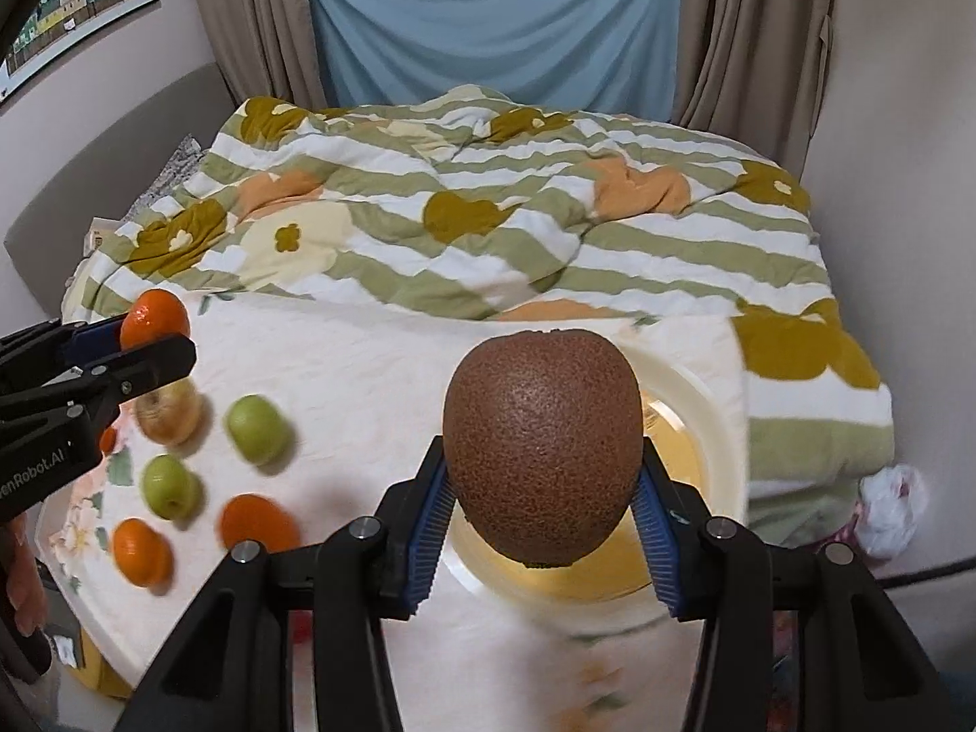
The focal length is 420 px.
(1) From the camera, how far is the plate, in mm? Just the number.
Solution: 267
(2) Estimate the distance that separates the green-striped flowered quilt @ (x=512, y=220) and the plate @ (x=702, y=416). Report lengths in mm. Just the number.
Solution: 488
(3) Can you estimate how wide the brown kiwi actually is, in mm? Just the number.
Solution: 47
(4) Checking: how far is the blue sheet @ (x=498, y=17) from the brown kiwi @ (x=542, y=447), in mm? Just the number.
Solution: 1487
